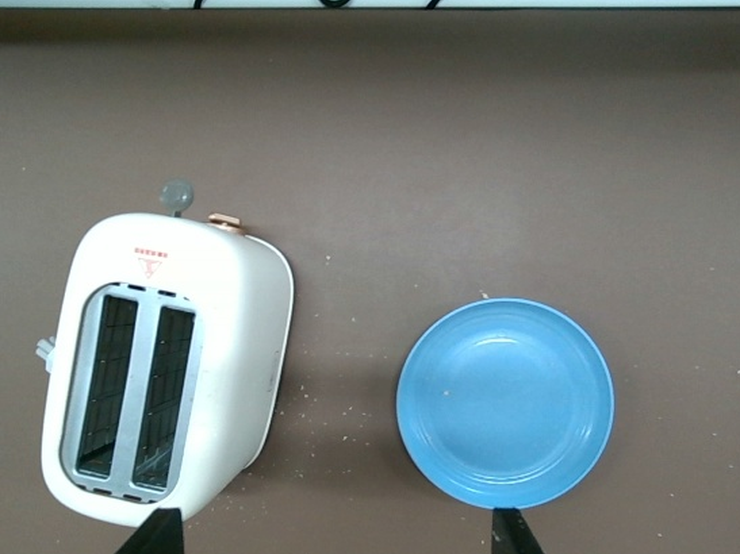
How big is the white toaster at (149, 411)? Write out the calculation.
Actual size ≈ 21.6 cm
Endpoints: (129, 525), (185, 219)
Apparent size = √((185 - 129)² + (525 - 219)²) = 311 px
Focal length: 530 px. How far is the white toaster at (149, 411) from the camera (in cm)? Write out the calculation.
Depth = focal length × actual size / apparent size = 530 × 21.6 / 311 = 36.8 cm
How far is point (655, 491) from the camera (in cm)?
50.4
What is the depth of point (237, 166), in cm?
51.0
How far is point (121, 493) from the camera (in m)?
0.365
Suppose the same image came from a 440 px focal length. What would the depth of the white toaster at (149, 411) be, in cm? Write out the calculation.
Depth = focal length × actual size / apparent size = 440 × 21.6 / 311 = 30.6 cm
